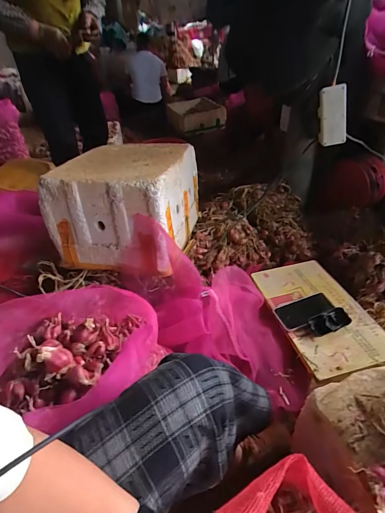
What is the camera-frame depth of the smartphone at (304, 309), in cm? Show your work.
Opposite edges: (279, 320), (330, 302)
Actual size across the line of sight ~ 14.8 cm
Size in pixels = sqrt((330 - 279)**2 + (320 - 302)**2) = 54 px
Focal length ~ 310 px
Depth = focal length * actual size / size in pixels = 310 * 14.8 / 54 = 85.0 cm
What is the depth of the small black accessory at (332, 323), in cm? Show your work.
Opposite edges: (309, 331), (347, 314)
Actual size across the line of sight ~ 10.8 cm
Size in pixels = sqrt((347 - 309)**2 + (331 - 314)**2) = 42 px
Depth = focal length * actual size / size in pixels = 310 * 10.8 / 42 = 79.7 cm
